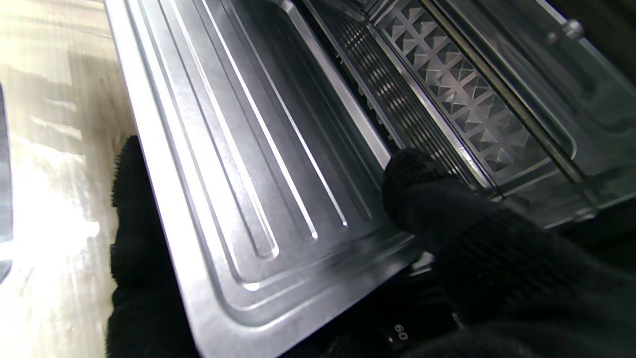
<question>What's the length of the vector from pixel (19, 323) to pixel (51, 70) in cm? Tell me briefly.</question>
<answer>Around 13.6 centimetres, point to point.</answer>
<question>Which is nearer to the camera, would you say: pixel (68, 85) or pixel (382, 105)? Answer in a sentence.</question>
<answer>That's pixel (68, 85).</answer>
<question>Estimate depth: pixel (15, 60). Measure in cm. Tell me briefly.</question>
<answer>14.4 centimetres, roughly.</answer>
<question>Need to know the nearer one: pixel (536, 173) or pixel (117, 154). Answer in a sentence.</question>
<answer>Pixel (117, 154) is closest.</answer>
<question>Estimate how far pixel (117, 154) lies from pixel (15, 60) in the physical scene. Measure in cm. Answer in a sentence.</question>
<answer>That's roughly 7.3 centimetres.</answer>
